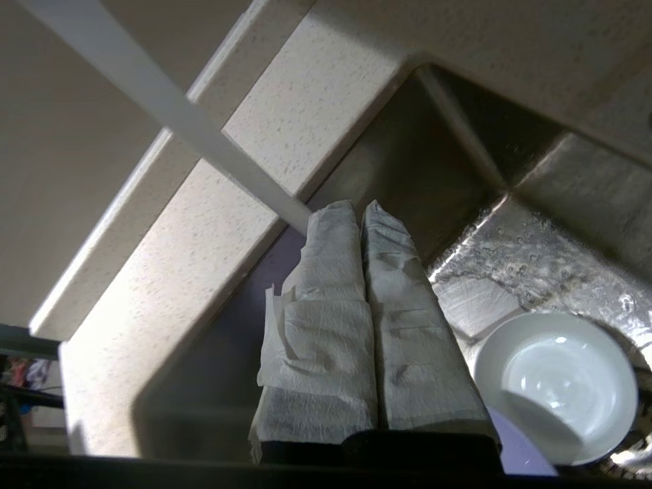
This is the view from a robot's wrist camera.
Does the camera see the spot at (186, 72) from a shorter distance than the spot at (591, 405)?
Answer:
Nope
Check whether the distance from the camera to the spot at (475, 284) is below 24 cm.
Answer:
Nope
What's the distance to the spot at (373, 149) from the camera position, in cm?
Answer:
39.0 cm
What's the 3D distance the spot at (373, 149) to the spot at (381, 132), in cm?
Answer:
1.5 cm
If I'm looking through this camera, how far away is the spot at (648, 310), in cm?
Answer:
35.8 cm
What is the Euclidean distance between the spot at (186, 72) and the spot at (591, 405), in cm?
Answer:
47.8 cm
